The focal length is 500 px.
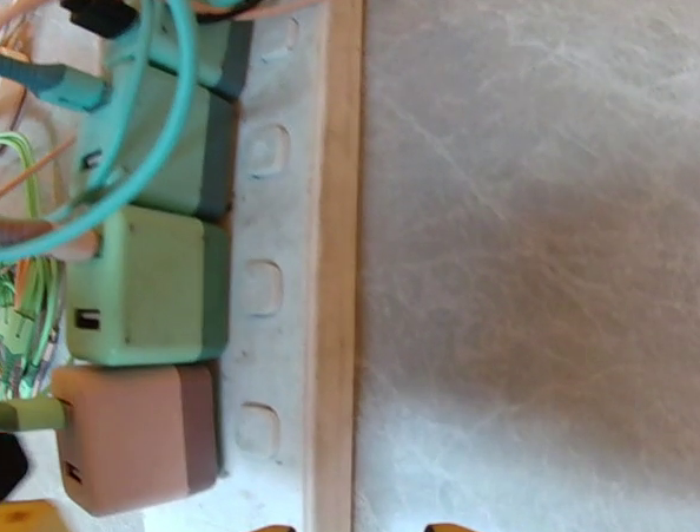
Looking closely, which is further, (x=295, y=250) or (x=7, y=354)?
(x=7, y=354)

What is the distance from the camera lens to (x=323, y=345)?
0.141m

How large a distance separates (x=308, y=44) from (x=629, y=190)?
109mm

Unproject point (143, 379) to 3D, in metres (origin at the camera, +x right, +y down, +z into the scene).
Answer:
(-0.057, 0.031, 0.126)

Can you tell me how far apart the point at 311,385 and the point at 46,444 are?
224 millimetres

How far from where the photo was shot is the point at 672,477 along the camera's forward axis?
4.33 inches

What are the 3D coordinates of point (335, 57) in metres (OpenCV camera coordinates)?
(-0.005, -0.067, 0.150)

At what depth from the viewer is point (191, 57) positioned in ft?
0.364

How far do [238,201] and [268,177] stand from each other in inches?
0.48

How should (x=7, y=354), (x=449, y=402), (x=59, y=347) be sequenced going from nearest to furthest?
1. (x=449, y=402)
2. (x=7, y=354)
3. (x=59, y=347)

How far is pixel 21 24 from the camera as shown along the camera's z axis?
355 millimetres

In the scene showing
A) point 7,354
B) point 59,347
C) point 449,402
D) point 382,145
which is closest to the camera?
point 449,402

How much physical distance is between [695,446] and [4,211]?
0.425 metres

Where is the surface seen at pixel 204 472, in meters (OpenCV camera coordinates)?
(-0.045, 0.064, 0.140)

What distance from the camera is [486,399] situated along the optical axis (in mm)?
140

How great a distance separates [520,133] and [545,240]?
1.35 inches

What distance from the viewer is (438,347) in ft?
0.487

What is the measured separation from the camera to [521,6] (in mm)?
146

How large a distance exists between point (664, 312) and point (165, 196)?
144 millimetres

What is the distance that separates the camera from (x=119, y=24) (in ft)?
0.380

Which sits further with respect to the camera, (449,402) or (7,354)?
(7,354)

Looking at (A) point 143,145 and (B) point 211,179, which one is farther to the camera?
(B) point 211,179

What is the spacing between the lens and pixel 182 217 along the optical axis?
5.27 inches
